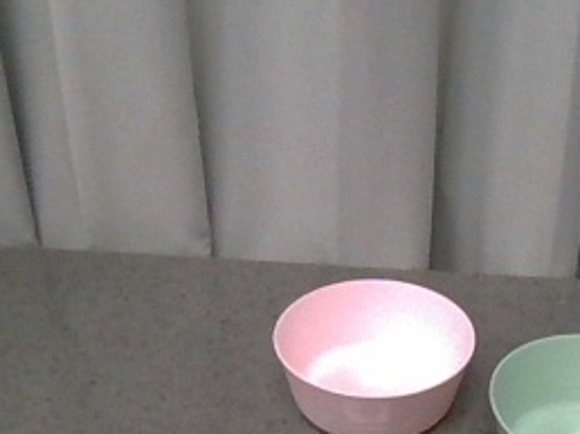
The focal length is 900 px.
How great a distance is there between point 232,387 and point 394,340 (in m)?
0.11

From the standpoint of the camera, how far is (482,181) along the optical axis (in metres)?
0.66

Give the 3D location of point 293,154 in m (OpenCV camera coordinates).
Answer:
(0.003, -0.045, 0.662)

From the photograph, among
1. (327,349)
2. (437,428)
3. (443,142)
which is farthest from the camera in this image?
(443,142)

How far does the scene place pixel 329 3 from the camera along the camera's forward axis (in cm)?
59.6

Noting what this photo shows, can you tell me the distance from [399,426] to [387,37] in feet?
0.85

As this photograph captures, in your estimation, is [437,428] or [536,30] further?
[536,30]

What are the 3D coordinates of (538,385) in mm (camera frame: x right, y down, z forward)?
(147, 100, 516)

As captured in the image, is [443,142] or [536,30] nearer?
[536,30]

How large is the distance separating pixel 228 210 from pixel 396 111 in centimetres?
16.0

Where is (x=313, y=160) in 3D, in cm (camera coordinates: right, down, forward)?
(1.8, -4.1, 66.0)

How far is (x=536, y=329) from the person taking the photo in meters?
0.61

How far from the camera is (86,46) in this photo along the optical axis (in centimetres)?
62.9

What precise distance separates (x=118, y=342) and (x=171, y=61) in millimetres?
198

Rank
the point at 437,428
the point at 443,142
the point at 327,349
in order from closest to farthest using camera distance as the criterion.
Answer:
the point at 437,428 < the point at 327,349 < the point at 443,142

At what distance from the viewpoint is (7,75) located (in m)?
0.68

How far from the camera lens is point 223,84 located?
2.144 ft

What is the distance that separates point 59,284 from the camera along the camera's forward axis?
26.85 inches

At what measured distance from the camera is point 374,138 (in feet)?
2.09

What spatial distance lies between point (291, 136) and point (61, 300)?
206mm

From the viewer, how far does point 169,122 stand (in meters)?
0.66

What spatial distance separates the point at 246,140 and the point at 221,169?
0.03 metres
